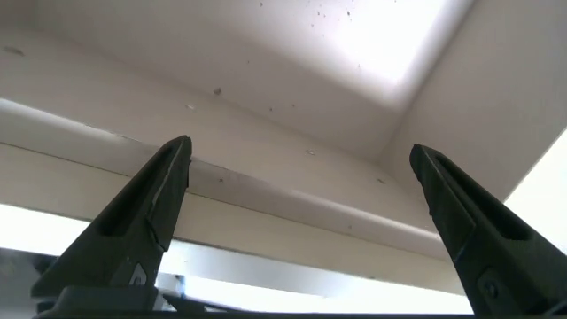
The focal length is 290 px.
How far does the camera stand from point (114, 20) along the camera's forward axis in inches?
8.44

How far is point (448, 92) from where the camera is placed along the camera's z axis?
0.26 m

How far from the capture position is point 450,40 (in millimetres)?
266

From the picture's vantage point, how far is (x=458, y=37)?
0.852 feet

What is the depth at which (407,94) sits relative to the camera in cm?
28.5

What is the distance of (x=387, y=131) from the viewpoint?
0.29 metres

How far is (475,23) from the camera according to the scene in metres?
0.25

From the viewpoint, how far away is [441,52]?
0.889 ft

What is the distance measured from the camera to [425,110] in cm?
27.5
